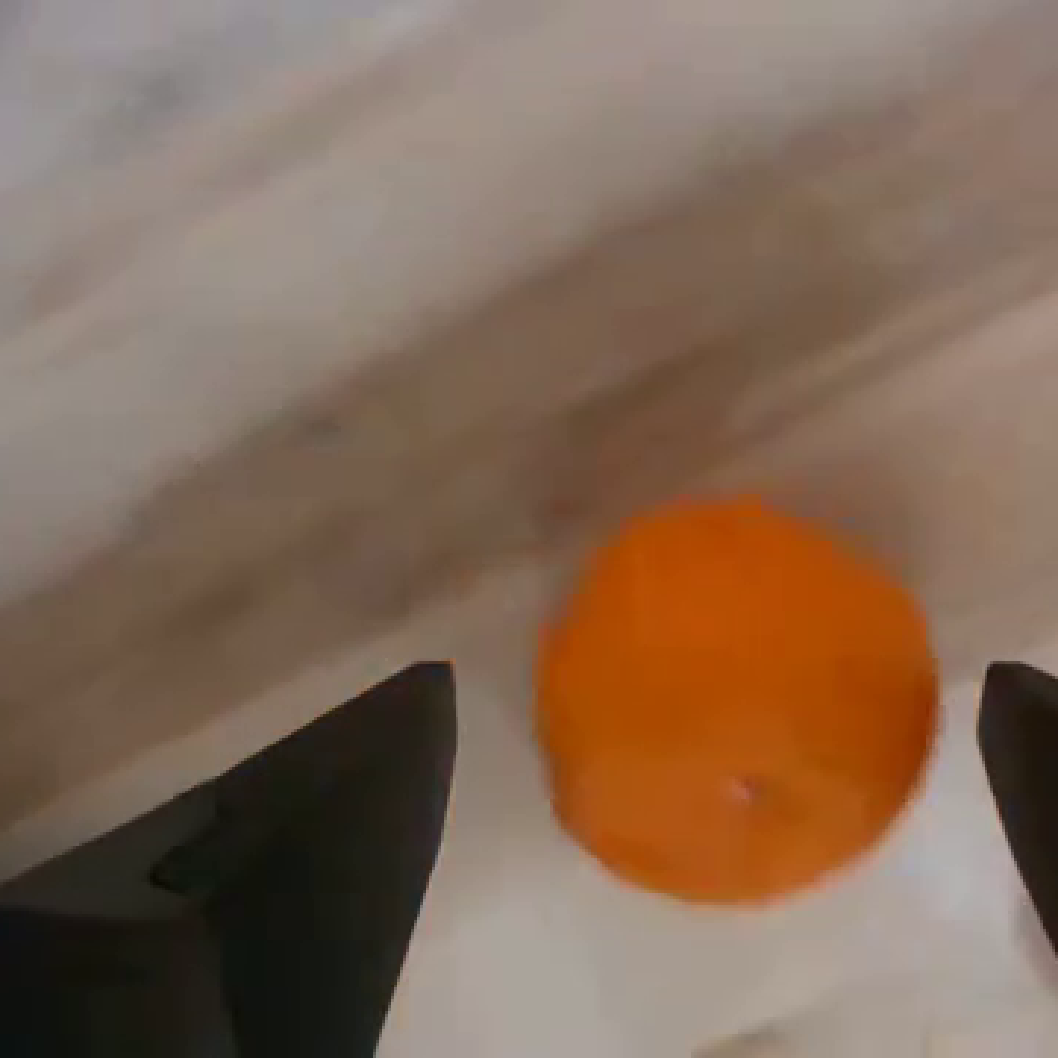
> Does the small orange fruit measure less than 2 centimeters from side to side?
No.
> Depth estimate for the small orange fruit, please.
9 centimeters.
